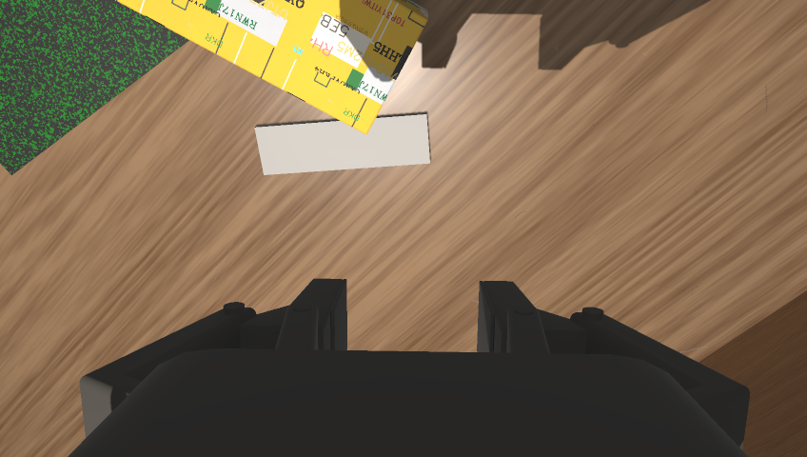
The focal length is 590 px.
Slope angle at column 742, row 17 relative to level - 0°
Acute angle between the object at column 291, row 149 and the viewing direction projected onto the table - 80°
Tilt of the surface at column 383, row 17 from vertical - 90°
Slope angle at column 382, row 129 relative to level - 0°
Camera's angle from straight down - 25°
